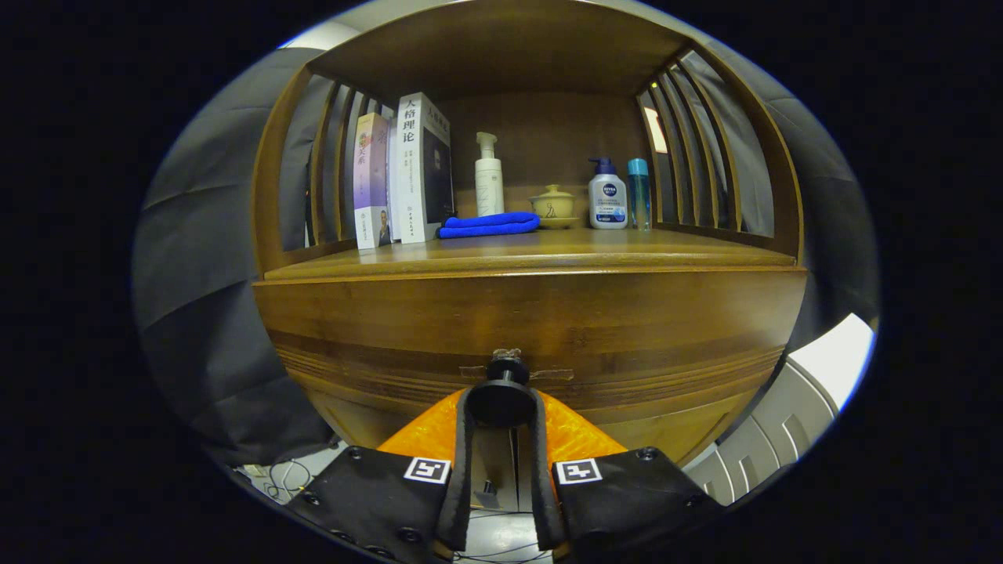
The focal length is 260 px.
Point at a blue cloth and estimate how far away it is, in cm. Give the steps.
Position in the image: (503, 224)
Opposite edges: (441, 228), (539, 221)
Span in the image = sqrt((539 - 441)^2 + (228 - 221)^2) = 98 px
True span: about 13.6 cm
Depth = focal length * true span / span in the image = 260 * 13.6 / 98 = 36.1 cm
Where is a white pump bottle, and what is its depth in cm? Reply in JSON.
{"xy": [489, 165], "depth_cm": 36.3}
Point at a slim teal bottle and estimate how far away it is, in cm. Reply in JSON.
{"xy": [639, 189], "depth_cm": 36.0}
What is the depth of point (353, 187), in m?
0.284
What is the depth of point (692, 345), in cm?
14.7
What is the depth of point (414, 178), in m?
0.293
